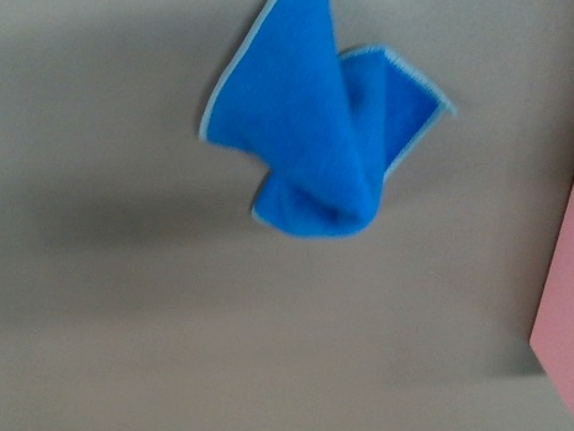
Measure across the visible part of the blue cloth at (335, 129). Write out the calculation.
True size ≈ 13.7 cm
Endpoints: (234, 57), (392, 170)
Size in the image = √((392 − 234)² + (170 − 57)²) = 194 px
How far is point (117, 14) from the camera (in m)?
0.30
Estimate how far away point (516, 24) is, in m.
0.30
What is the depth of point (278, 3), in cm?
28.1
